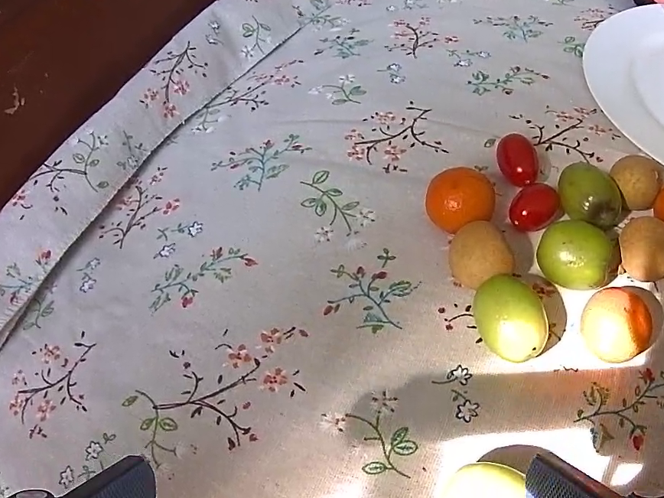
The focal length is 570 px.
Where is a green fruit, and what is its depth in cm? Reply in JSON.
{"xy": [509, 314], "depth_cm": 20.7}
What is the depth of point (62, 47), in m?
0.28
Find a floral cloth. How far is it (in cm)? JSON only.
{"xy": [236, 303], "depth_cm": 25.7}
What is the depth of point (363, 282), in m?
0.25
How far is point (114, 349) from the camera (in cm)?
25.4
